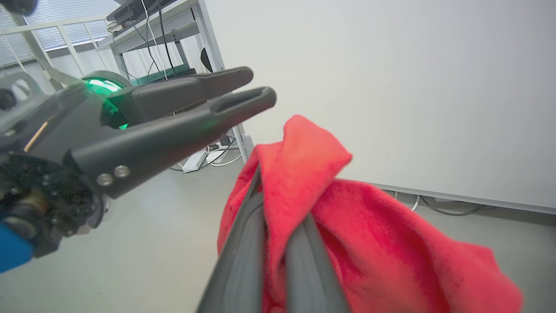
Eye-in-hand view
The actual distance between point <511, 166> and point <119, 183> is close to 74cm.
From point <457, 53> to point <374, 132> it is 25cm.
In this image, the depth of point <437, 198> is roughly 67cm.
